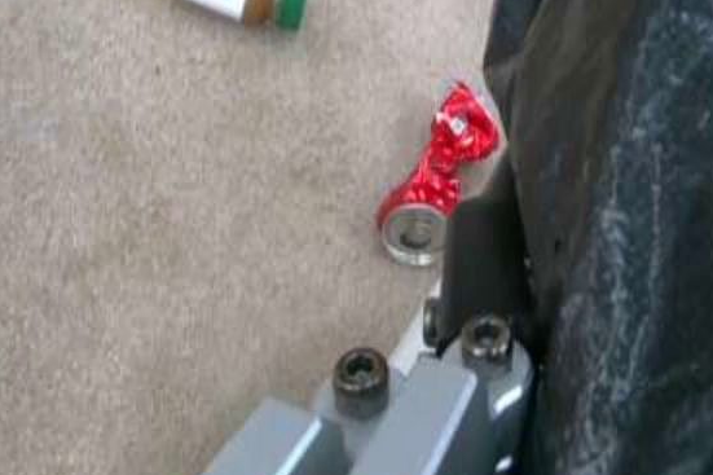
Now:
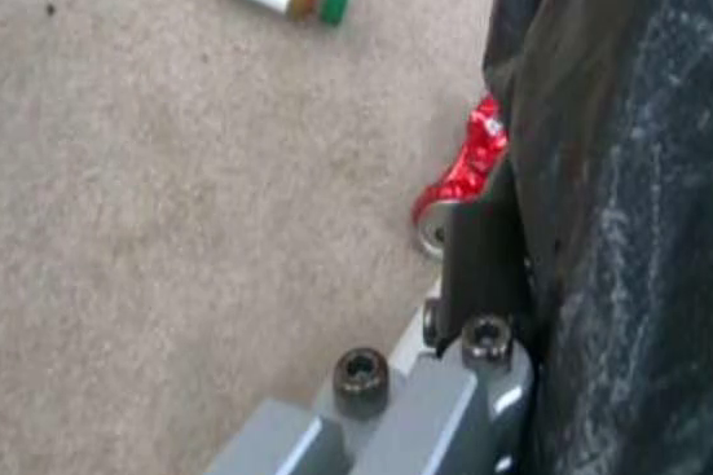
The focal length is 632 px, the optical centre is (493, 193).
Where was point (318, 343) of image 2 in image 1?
[282, 357]
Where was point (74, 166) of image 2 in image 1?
[20, 189]
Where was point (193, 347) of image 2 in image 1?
[149, 369]
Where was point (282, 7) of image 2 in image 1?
[237, 14]
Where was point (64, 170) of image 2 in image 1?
[9, 194]
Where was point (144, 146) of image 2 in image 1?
[94, 165]
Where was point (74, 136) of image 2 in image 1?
[20, 158]
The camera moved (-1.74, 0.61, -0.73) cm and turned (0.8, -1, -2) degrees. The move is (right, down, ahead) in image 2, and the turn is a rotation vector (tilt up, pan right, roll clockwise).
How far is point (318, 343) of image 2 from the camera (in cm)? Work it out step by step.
Same point in image 1: (282, 357)
Lens distortion: small, but non-square pixels can throw off triangulation
Depth ≈ 41.8 cm
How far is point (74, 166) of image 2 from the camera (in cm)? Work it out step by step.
Same point in image 1: (20, 189)
Lens distortion: small
Without the rotation = (20, 189) rotated by (-0.8, 1, 2) degrees = (37, 182)
Disparity in x = 37 − 74 = -37 px
Pixels from centre = 37 − 493 = -456 px
Depth = (focal length × move right − pixels from centre × move ahead) / disparity = (632 × (-1.74) − (-456) × (-0.73)) / (-37) = (-1099.68 − 332.88) / (-37) = -1432.56 / (-37) = 38.7 cm
